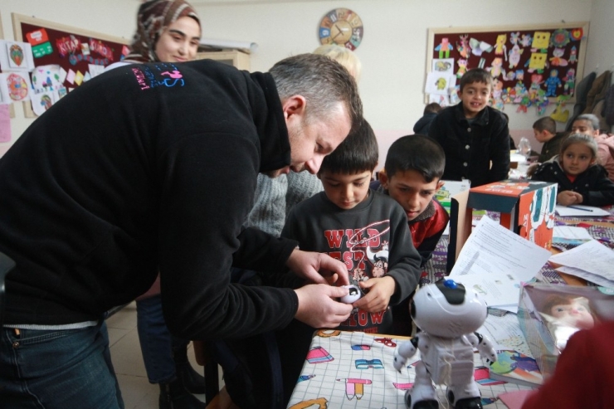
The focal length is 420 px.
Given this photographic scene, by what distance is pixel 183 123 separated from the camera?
0.55m

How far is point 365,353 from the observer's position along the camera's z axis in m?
0.78

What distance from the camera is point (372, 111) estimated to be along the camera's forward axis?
500cm

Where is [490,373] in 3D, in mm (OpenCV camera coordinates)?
(307, 283, 706)

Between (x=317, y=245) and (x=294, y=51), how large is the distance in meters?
4.37

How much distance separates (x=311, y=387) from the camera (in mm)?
679

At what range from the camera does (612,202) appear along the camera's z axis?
6.41 feet

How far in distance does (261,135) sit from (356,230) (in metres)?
0.52

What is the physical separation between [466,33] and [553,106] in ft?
3.91

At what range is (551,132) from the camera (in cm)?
400

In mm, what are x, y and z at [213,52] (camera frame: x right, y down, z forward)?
(-1051, -1709, 4762)

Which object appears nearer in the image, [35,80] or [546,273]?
[546,273]

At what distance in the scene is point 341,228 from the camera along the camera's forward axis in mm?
1093

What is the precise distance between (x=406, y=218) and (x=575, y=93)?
166 inches

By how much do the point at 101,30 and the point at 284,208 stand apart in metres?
3.55

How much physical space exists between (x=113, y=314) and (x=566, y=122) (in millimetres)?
4553

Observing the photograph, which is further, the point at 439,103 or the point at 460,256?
the point at 439,103

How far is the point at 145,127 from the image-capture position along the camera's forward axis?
1.89 feet

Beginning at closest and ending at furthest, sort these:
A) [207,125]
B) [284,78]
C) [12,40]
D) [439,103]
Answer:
1. [207,125]
2. [284,78]
3. [12,40]
4. [439,103]

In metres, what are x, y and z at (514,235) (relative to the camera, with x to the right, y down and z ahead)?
(0.54, 0.08, 1.10)

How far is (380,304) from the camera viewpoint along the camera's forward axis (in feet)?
3.08

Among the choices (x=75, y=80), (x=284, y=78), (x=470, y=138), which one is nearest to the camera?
(x=284, y=78)

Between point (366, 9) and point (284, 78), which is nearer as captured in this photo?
point (284, 78)
